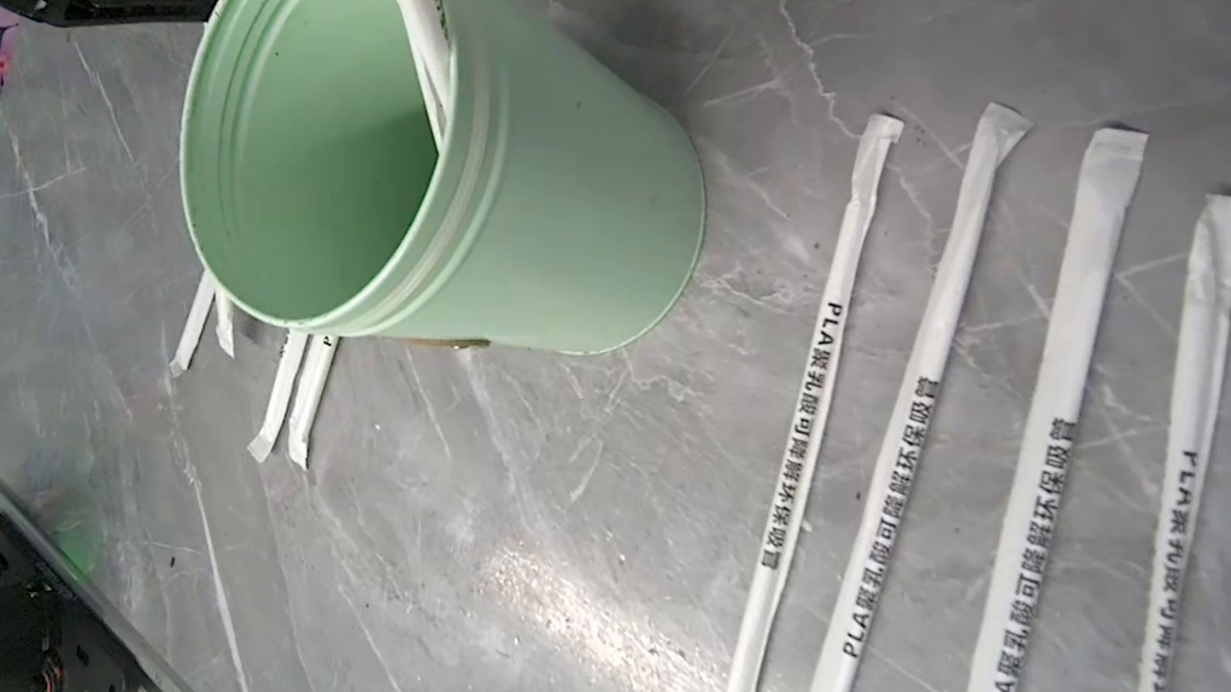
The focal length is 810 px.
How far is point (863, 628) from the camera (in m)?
0.268
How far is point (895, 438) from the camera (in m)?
0.267
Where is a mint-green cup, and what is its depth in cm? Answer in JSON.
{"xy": [531, 233], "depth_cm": 22.3}
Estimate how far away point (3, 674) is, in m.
0.489
